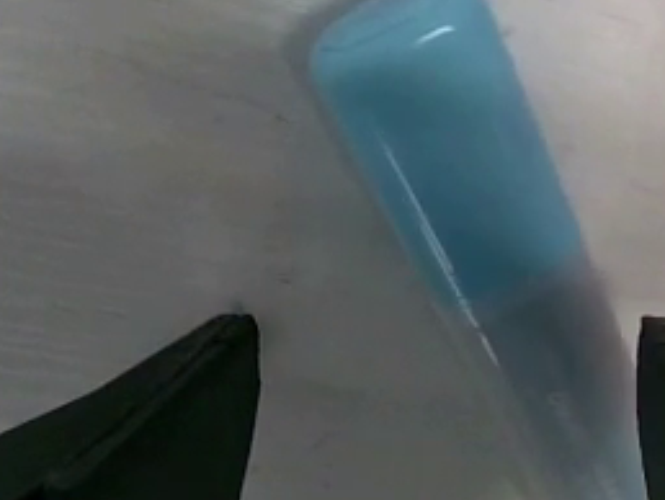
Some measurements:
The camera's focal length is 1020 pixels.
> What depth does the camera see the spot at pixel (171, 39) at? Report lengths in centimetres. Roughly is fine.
13 cm
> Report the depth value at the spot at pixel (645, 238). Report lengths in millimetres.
158 mm
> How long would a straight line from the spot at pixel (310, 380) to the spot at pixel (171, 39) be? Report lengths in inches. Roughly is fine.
2 in
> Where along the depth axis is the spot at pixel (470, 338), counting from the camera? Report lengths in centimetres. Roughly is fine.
15 cm
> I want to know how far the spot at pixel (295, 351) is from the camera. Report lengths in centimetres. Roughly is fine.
16 cm
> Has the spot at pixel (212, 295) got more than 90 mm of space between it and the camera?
yes
